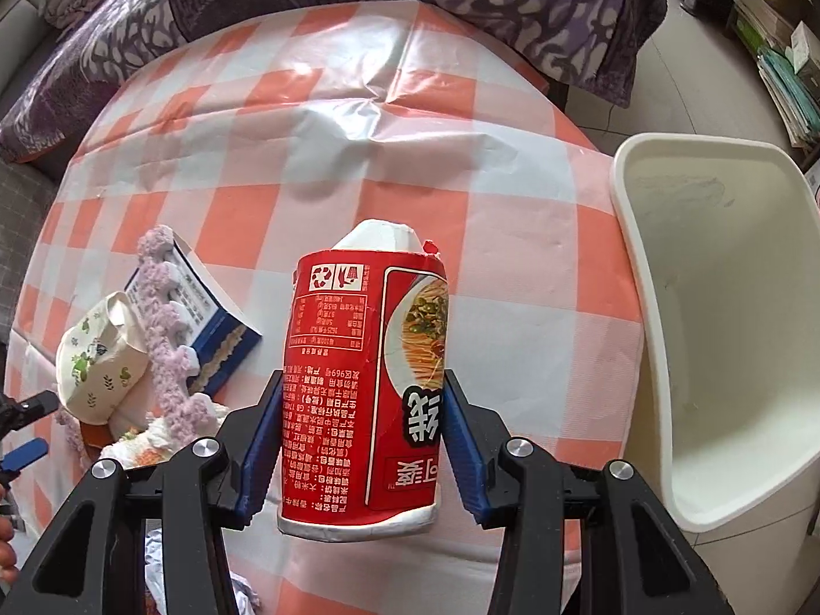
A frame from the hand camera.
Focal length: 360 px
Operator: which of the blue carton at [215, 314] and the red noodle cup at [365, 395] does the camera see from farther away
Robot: blue carton
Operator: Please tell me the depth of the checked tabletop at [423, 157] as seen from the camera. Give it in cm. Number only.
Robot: 18.0
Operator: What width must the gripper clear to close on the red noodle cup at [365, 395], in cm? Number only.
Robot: 4.7
